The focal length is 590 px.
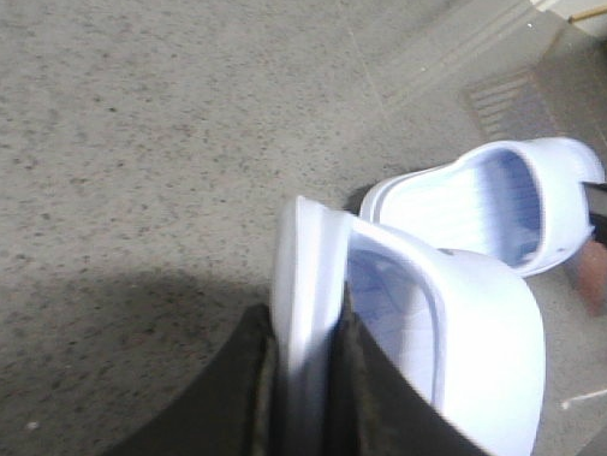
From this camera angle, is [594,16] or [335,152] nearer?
[335,152]

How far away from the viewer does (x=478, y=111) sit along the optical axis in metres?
0.658

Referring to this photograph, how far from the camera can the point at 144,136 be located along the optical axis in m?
0.302

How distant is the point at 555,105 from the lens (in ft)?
2.911

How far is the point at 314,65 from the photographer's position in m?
0.451

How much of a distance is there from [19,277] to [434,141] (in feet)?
1.312

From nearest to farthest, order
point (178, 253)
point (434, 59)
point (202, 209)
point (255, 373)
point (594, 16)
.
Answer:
point (255, 373) → point (178, 253) → point (202, 209) → point (434, 59) → point (594, 16)

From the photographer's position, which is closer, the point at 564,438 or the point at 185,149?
the point at 185,149

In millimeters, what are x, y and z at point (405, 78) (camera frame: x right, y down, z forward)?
(97, -142, 558)

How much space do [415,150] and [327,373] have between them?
41.3 cm

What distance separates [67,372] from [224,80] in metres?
0.208

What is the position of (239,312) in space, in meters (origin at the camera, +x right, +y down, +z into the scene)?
(-0.032, 0.042, 0.295)

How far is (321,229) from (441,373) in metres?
0.056

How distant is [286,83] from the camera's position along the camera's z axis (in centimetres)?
41.4

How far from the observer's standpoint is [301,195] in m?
0.370

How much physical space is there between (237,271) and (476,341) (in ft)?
0.537

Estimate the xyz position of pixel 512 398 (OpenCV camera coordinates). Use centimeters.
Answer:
(6.0, 4.9, 17.0)

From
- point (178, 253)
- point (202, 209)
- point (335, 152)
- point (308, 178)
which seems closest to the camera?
point (178, 253)

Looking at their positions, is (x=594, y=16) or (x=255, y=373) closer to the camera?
(x=255, y=373)

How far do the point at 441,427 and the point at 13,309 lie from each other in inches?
7.51

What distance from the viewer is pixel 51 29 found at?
291mm

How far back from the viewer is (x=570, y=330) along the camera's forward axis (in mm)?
566

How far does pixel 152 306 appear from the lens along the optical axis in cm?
26.2
